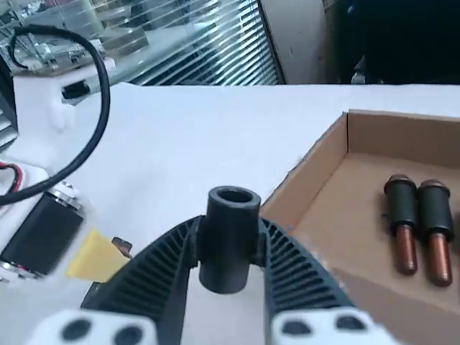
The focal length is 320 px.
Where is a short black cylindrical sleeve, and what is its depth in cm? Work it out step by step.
Location: (231, 251)
Edge pixels: (203, 234), (257, 246)
Span in pixels = sqrt((257 - 203)^2 + (246 - 234)^2) = 55 px
Actual span: about 2.0 cm
Depth = focal length * actual span / span in pixels = 320 * 2.0 / 55 = 11.6 cm
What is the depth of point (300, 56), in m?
1.37
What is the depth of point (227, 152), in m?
0.35
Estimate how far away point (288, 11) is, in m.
1.26
